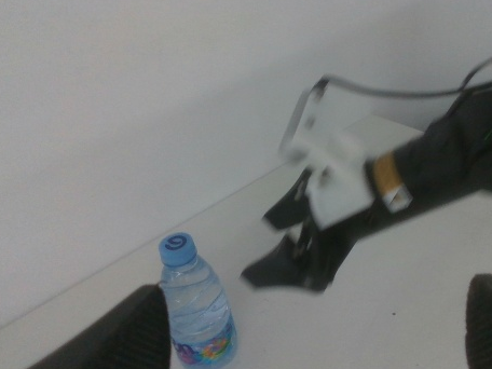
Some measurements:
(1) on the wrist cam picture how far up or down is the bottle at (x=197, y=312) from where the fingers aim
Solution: 20.6 cm down
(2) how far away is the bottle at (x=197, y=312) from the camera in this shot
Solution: 45.9 cm
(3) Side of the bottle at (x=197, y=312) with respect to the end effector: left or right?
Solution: left
